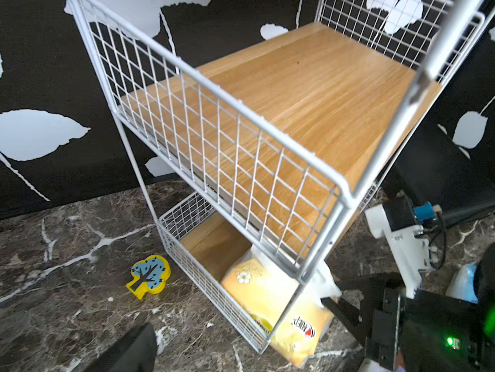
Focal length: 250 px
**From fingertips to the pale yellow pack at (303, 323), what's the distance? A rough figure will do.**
204 mm

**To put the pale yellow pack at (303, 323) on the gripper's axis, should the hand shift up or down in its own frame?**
down

